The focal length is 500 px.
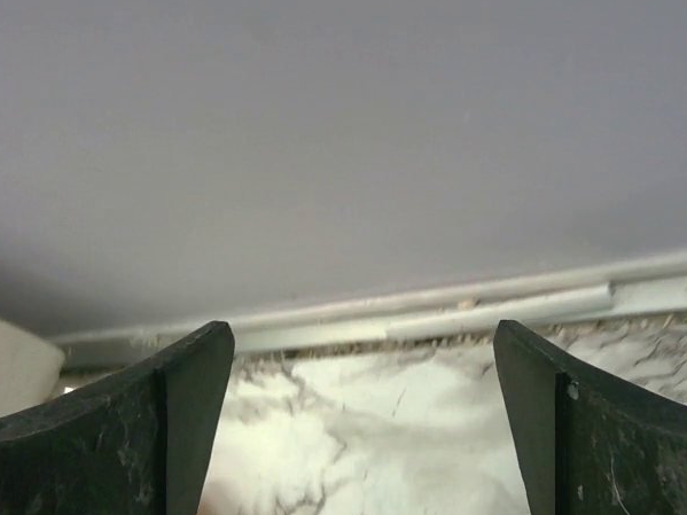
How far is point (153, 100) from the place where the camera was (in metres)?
0.18

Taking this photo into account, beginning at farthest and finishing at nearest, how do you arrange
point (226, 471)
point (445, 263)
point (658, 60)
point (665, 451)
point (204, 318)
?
point (204, 318), point (226, 471), point (445, 263), point (658, 60), point (665, 451)

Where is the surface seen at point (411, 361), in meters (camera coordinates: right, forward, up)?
(0.036, 0.260, -0.055)

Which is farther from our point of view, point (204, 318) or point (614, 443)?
point (204, 318)

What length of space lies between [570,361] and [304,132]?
127 mm

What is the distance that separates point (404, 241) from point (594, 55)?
0.12 metres

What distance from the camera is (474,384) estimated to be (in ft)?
0.77

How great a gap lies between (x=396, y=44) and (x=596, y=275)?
0.15 meters

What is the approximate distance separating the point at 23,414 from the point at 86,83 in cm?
13.3

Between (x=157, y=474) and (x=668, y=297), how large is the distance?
0.21 m

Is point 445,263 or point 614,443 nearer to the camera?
point 614,443

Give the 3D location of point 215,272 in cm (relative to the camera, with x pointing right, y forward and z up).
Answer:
(-7.5, 30.1, -0.9)

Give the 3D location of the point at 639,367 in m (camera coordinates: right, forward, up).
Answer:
(0.126, 0.200, -0.047)

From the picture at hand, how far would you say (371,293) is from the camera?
29.3cm

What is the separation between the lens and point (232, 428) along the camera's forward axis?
11.90 inches

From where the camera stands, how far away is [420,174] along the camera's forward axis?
0.20 metres

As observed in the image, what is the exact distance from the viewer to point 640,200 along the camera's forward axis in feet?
0.63

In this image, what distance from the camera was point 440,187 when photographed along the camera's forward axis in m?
0.20

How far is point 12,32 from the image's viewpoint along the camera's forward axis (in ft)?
0.54

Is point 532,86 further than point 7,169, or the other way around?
point 7,169

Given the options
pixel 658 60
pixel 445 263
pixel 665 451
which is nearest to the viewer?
pixel 665 451

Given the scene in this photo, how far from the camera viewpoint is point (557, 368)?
97 millimetres
